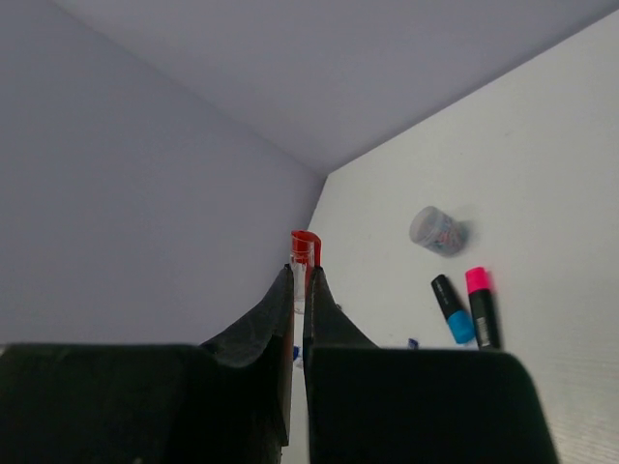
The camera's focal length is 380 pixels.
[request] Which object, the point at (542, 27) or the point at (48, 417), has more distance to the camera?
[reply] point at (542, 27)
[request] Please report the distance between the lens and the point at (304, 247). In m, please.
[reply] 0.138
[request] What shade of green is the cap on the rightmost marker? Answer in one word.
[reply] Pink
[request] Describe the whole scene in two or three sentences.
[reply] A dark two-fingered gripper reaches in from the bottom, with a narrow red-topped object between its tips. On the white surface beyond it are two black markers, one with a blue end and one with a pink end, and a translucent container. Plain grey surfaces fill the upper left, and small blue items are partly hidden behind the gripper.
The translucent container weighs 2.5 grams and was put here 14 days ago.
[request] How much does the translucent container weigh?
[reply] The translucent container weighs 2.5 grams.
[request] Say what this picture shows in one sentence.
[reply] A dark gripper holds a narrow object with a red top above a white surface with two markers and a translucent container on it.
